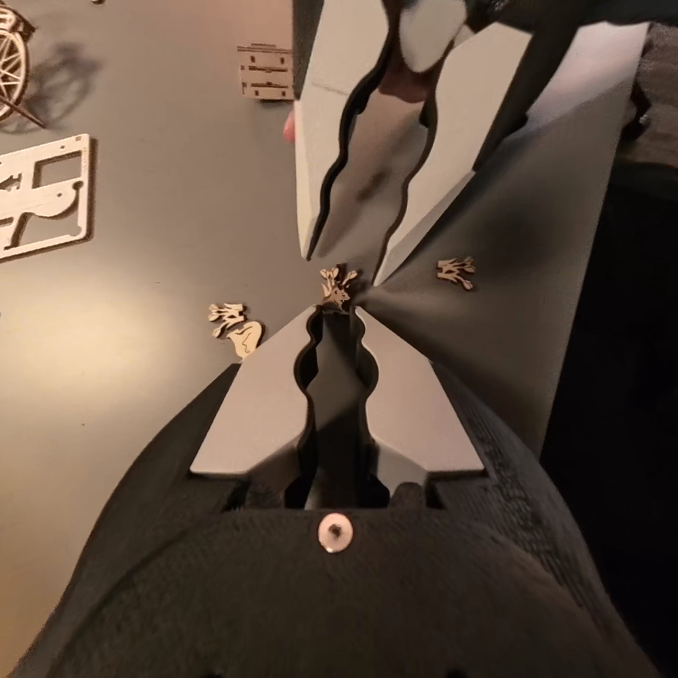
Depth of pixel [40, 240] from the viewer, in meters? Maybe 0.186 m.
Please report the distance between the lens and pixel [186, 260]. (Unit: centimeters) I'd say 17.3 cm.
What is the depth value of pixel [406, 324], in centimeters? Somewhere near 15.0 cm.
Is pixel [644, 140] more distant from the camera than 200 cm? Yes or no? No.
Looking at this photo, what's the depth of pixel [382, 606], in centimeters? Roughly 4.2 cm from the viewpoint.
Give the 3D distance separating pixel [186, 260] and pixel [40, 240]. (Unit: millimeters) About 105 mm apart.
